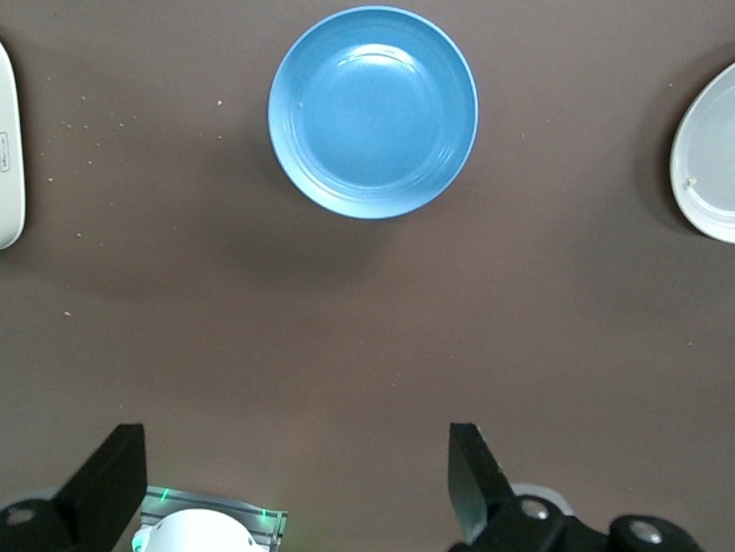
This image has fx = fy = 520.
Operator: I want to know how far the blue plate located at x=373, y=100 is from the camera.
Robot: 49.9 cm
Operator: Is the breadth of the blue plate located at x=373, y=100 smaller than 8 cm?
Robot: nope
